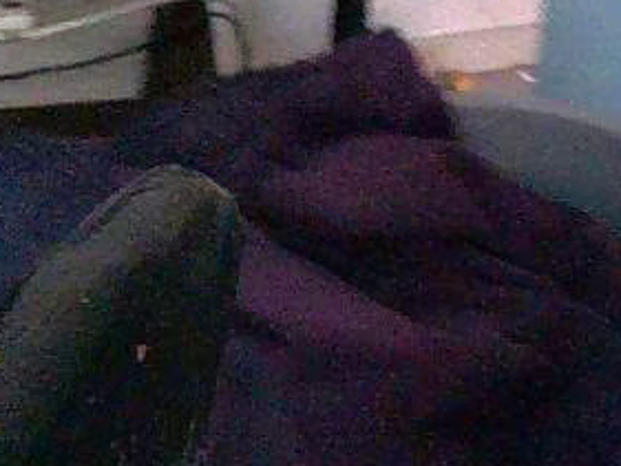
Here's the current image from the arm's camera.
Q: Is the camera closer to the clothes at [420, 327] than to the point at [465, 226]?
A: yes
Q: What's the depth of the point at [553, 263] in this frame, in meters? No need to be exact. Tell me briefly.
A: The range from the camera to the point at [553, 263] is 0.46m.
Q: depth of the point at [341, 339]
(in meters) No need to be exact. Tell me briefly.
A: Measured from the camera, the point at [341, 339] is 0.37m away.
